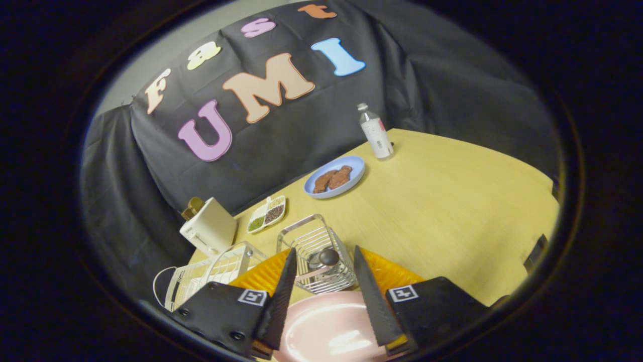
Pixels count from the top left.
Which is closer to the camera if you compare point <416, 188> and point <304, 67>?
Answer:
point <416, 188>
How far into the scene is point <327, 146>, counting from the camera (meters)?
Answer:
0.717 m
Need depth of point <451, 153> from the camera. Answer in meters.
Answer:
0.321 m
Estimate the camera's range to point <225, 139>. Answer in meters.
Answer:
0.640 m
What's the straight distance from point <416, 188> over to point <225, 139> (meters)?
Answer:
0.784 m
